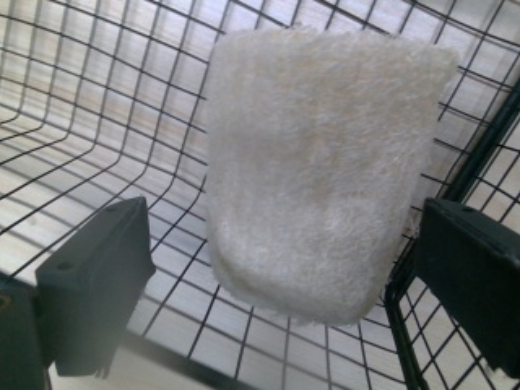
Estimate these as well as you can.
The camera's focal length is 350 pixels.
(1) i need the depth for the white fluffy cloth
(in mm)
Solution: 83 millimetres.
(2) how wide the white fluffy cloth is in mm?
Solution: 57 millimetres.
